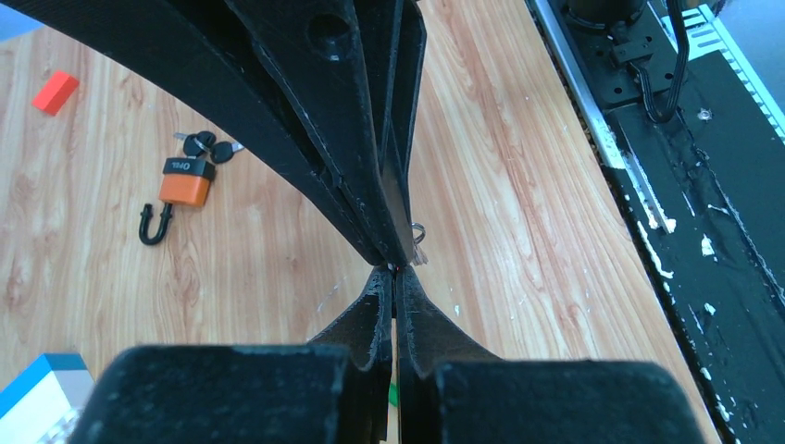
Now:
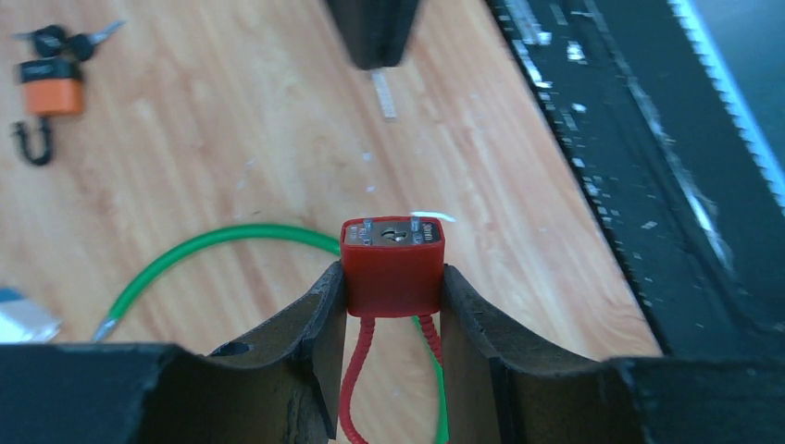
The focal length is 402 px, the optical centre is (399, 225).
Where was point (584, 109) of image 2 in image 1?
[717, 311]
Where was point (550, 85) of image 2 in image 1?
[672, 275]
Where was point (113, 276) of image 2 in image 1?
hidden
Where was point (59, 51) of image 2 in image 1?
[202, 153]
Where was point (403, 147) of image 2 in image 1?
[497, 308]
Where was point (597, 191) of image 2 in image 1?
[728, 415]
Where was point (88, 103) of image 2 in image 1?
[209, 199]
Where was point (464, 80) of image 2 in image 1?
[575, 252]
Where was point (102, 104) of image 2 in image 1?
[220, 202]
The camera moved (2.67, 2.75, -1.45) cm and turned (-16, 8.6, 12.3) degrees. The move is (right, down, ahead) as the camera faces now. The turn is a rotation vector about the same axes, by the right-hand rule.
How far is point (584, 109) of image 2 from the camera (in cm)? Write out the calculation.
In image 1: (717, 311)
Lens distortion: small
Corrected for the turn = (717, 311) rotated by (16, -8.6, -12.3) degrees = (628, 138)
Shift in x = 628 - 584 = 44 px
Pixels from centre = 628 - 399 = 229 px
Depth = (focal length × move right - pixels from centre × move ahead) / shift = (402 × 2.67 - 229 × (-1.45)) / 44 = (1073.34 - (-332.05)) / 44 = 1405.39 / 44 = 31.9 cm
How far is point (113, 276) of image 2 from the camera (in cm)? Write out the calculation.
In image 1: hidden, so can't triangulate
Estimated depth ≈ 34.2 cm
